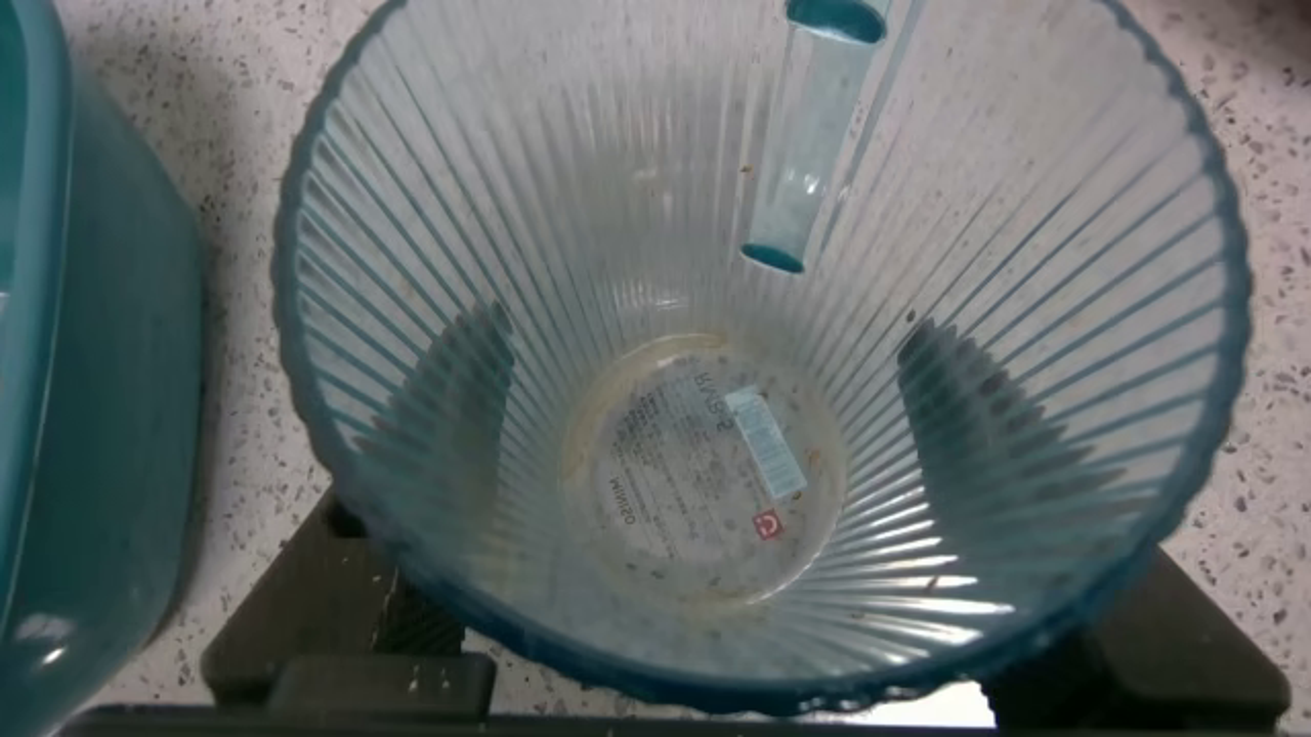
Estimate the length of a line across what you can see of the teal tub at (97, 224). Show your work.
True span ~ 13.5 cm
Edge pixels: (100, 91), (100, 684)
Span in the image = 684 - 91 = 593 px
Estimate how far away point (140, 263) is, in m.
0.154
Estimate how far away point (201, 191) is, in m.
0.212
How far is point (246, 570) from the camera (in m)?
0.183
